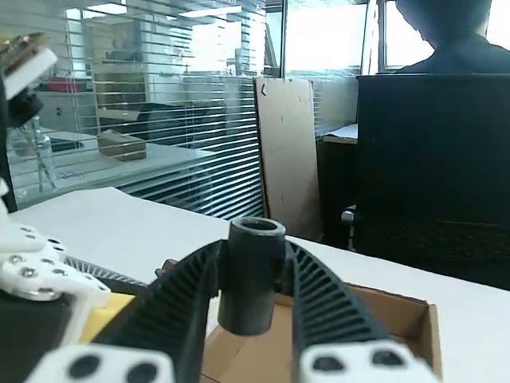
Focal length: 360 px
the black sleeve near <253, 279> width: 1.6 cm.
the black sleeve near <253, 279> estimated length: 4.0 cm.
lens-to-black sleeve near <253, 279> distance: 11.8 cm.
